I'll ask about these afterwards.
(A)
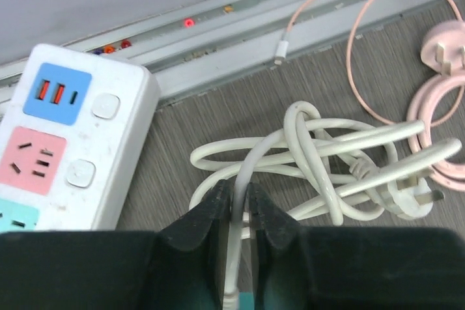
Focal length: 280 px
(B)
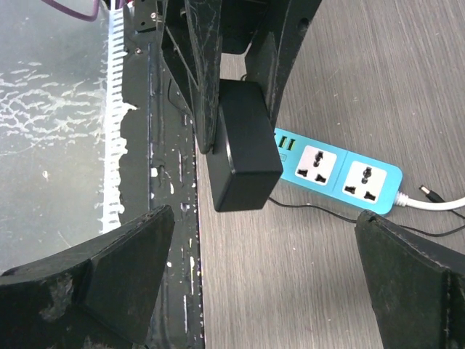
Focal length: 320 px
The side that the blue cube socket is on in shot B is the right.
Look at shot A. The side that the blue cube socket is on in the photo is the left.
